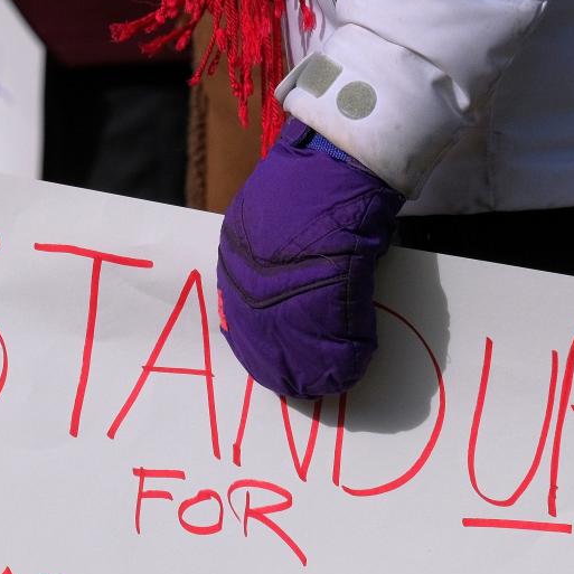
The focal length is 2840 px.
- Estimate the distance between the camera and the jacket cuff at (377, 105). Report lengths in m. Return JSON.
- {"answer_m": 1.66}
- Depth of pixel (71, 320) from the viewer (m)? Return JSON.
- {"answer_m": 1.80}
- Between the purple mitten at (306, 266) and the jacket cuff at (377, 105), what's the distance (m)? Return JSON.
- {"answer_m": 0.10}
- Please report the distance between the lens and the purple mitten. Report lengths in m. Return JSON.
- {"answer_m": 1.66}
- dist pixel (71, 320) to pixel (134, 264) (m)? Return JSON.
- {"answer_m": 0.05}
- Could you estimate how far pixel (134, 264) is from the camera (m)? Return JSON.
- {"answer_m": 1.79}
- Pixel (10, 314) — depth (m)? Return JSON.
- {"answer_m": 1.81}
